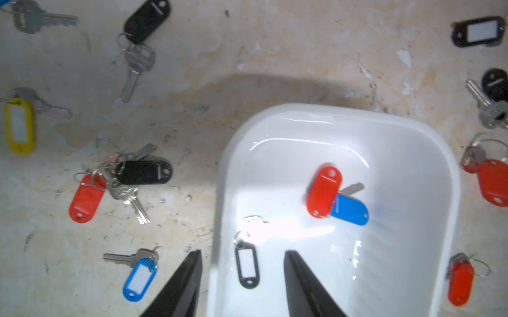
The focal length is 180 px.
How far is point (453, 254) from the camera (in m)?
0.193
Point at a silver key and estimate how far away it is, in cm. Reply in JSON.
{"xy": [140, 54], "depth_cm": 16.4}
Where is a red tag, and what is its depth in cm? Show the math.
Position in the image: (323, 193)
Endpoints: (314, 217), (333, 167)
Apparent span = sqrt((333 - 314)^2 + (217 - 167)^2) = 53 px
Actual span ≈ 4.9 cm
Distance = focal length * actual span / apparent span = 180 * 4.9 / 53 = 16.6 cm
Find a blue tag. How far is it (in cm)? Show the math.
Position in the image: (141, 276)
Endpoints: (128, 300), (150, 260)
Apparent span = sqrt((150 - 128)^2 + (300 - 260)^2) = 46 px
Actual span ≈ 4.8 cm
Distance = focal length * actual span / apparent span = 180 * 4.8 / 46 = 18.8 cm
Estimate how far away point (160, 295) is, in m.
0.064
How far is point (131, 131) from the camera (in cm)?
17.0
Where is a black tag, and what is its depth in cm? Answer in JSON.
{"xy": [154, 11], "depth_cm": 16.0}
